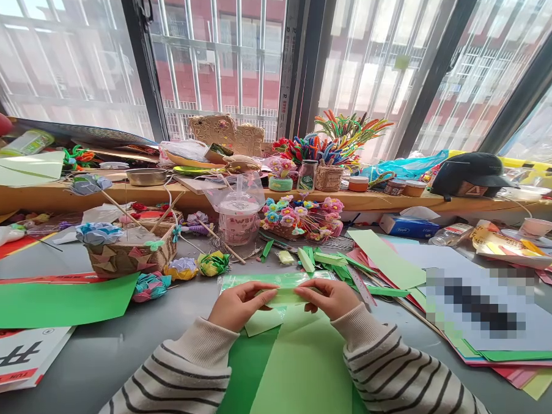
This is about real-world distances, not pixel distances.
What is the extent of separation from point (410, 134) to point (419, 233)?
0.917 meters

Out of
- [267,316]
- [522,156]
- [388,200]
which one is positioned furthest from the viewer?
[522,156]

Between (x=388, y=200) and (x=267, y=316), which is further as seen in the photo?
(x=388, y=200)

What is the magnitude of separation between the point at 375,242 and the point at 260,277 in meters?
0.313

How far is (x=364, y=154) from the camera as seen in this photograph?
109.8 cm

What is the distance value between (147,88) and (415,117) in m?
1.374

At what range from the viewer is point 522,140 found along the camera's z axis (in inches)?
39.88

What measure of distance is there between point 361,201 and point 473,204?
41.2 cm

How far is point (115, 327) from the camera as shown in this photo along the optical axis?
27.4cm

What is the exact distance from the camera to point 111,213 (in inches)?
19.52

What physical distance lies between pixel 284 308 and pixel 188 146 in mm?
767

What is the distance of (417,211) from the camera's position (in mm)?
590

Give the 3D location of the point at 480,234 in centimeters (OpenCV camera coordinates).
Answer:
(66.8, 12.1, 59.0)

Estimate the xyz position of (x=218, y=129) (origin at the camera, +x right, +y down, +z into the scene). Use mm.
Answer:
(-296, -537, 1043)

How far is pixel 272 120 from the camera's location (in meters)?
1.068

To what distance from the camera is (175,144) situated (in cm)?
72.8

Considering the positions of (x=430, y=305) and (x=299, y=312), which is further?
(x=430, y=305)

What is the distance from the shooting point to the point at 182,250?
18.20 inches

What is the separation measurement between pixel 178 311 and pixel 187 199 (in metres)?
0.383

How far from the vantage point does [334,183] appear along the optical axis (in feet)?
1.944

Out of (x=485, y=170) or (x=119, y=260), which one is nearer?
(x=119, y=260)

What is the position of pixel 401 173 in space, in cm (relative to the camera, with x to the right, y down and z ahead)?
(44.5, -15.6, 66.2)

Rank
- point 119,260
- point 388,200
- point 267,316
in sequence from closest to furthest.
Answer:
point 267,316, point 119,260, point 388,200
